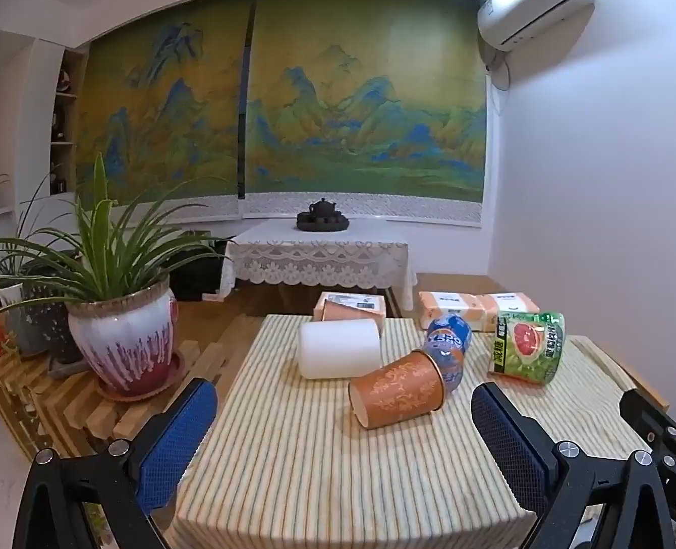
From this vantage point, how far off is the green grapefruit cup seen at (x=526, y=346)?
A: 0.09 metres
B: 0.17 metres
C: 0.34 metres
C
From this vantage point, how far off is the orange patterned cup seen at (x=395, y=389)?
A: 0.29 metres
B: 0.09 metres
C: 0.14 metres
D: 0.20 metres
A
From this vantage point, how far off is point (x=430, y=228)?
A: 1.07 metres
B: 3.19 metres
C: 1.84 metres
C
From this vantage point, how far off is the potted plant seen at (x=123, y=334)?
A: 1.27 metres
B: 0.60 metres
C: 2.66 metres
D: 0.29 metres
D
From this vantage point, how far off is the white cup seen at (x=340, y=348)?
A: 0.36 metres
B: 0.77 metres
A
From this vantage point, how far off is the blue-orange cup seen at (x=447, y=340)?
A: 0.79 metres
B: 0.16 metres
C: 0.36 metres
C
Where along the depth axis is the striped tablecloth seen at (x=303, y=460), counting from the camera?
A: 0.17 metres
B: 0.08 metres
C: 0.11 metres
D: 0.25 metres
D
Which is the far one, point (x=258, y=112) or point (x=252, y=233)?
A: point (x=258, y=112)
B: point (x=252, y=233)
A
